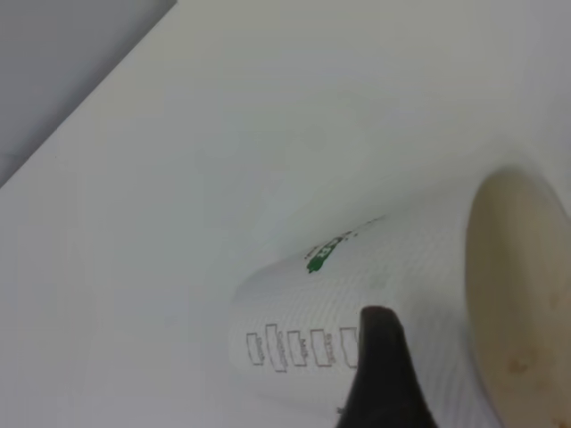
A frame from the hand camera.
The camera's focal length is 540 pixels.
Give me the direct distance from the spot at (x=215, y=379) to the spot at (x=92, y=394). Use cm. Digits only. 12.7
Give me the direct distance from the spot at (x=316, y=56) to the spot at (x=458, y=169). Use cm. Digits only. 10.5
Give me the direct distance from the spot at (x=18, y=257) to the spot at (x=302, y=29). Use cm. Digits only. 33.1
